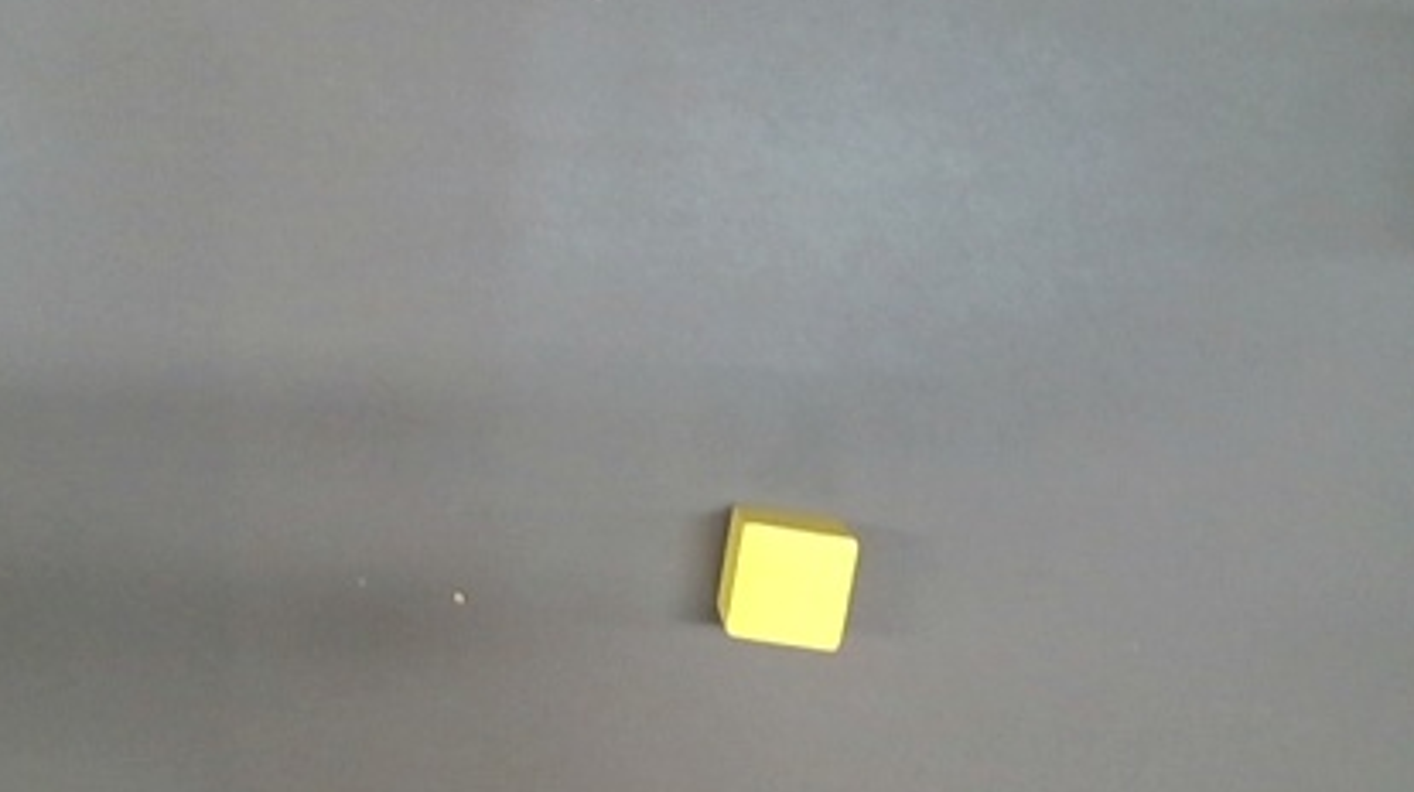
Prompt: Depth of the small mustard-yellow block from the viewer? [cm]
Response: roughly 55.8 cm

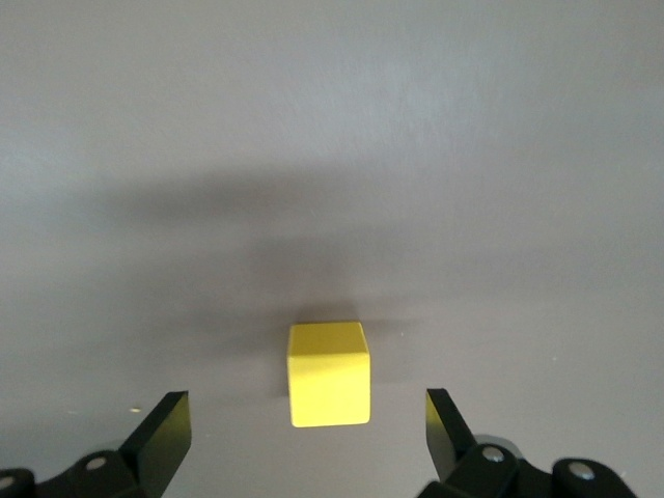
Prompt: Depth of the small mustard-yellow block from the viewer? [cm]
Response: roughly 24.4 cm

